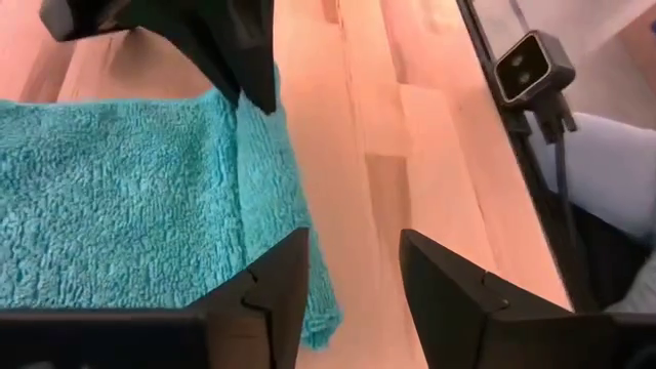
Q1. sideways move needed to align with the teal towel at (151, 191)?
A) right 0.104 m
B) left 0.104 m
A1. B

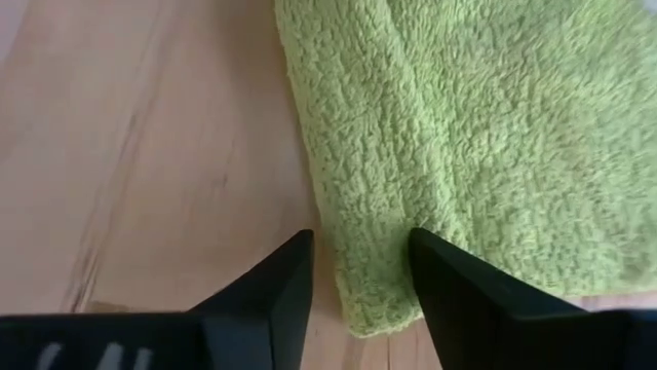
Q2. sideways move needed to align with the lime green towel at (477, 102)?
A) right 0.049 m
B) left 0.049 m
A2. A

